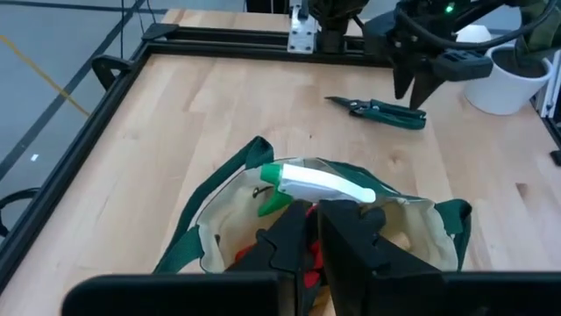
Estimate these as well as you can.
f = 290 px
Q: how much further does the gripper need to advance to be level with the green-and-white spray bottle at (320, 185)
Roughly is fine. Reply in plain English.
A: The gripper's remaining advance to be level with the green-and-white spray bottle at (320, 185) is 4 in.
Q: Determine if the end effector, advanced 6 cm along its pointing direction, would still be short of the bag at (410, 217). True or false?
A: true
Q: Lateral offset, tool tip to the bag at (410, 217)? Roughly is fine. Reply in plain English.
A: For the fingers to line up with the bag at (410, 217), the hand should shift 4 in to the right.
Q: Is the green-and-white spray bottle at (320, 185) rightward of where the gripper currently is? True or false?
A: true
